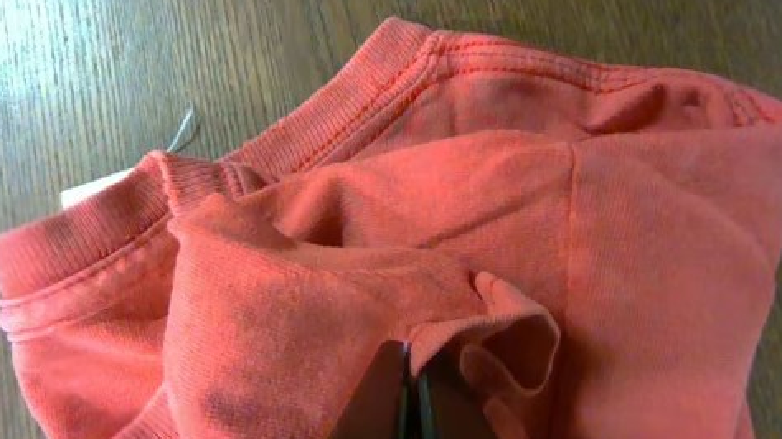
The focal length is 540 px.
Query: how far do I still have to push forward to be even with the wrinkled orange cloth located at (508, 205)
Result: 2.4 centimeters ahead.
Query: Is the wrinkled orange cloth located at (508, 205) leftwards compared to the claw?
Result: No
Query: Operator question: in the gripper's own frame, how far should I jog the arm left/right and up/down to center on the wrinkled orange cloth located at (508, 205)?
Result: Move the gripper 2.0 centimeters to the right and 2.0 centimeters up.
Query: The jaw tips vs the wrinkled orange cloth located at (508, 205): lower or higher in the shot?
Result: In the shot, the jaw tips appear lower than the wrinkled orange cloth located at (508, 205).
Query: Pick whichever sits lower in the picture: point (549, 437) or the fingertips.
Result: Point (549, 437) is lower in the picture.
